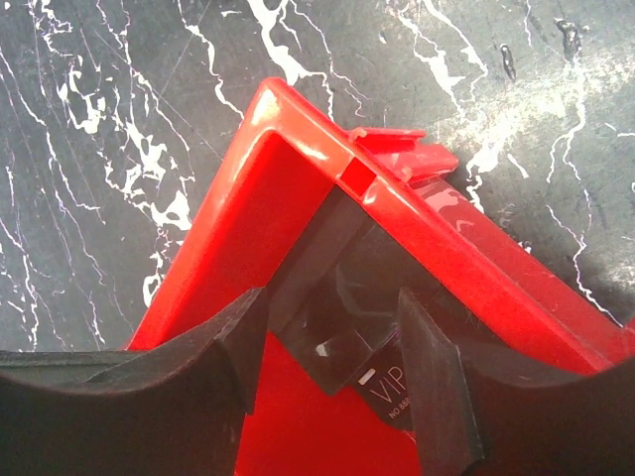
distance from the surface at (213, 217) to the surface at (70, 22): 8.5 inches
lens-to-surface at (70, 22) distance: 10.3 inches
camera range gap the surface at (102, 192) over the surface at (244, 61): 2.1 inches
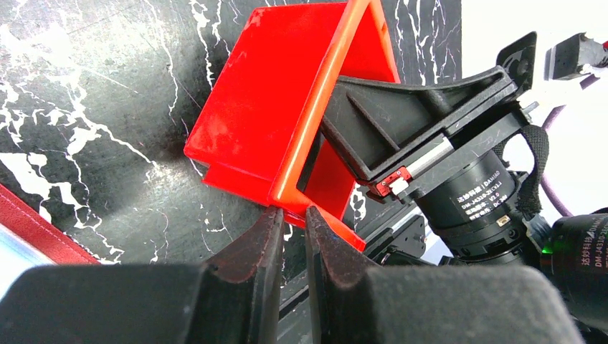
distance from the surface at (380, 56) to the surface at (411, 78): 8.7 inches
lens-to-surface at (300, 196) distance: 5.3 inches
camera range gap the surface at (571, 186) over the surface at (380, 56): 10.3 inches
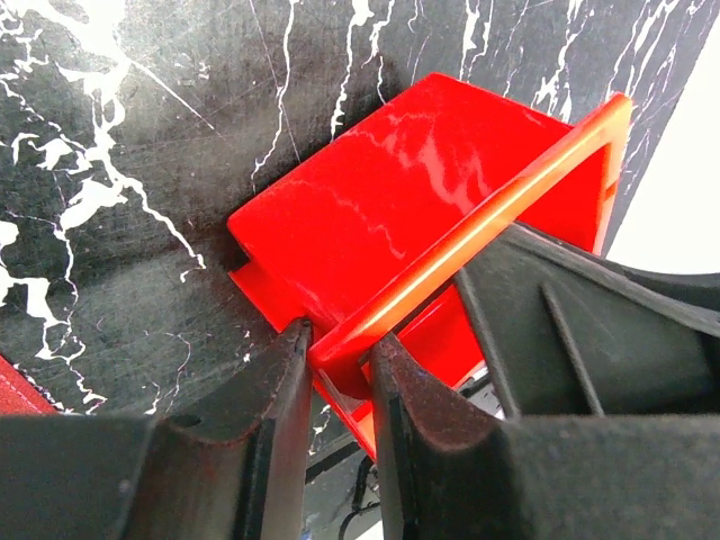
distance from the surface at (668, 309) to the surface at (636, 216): 17.7 inches
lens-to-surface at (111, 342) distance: 6.4 inches
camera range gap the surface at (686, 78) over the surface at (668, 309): 11.8 inches
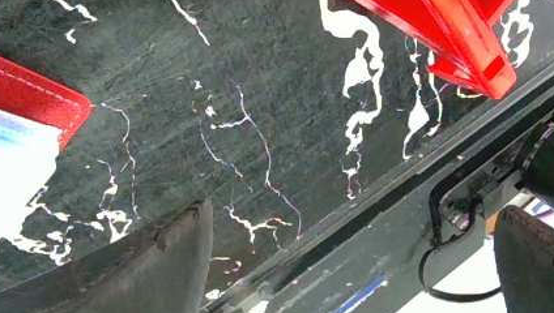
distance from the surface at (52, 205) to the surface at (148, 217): 1.5 inches
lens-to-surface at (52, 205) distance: 8.0 inches
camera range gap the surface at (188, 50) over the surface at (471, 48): 2.0 inches
